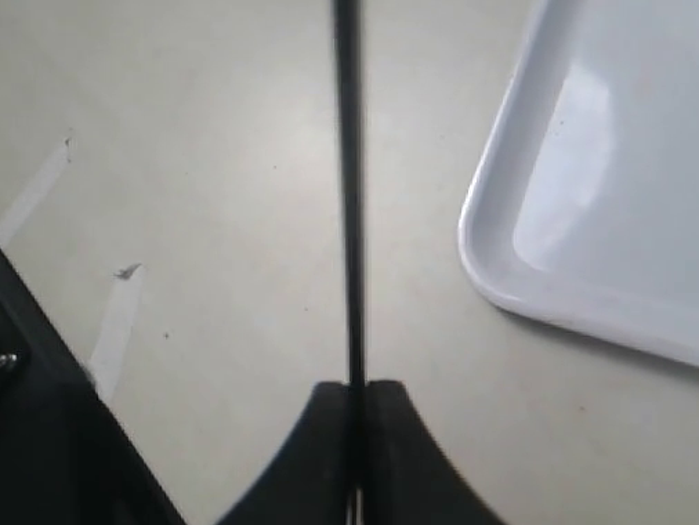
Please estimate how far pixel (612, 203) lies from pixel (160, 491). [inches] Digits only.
8.2
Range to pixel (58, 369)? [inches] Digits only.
12.5
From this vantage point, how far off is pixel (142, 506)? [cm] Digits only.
28.5
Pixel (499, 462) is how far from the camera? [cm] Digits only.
22.3
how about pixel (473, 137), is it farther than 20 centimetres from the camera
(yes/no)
Yes
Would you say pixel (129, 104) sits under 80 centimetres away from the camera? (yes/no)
Yes
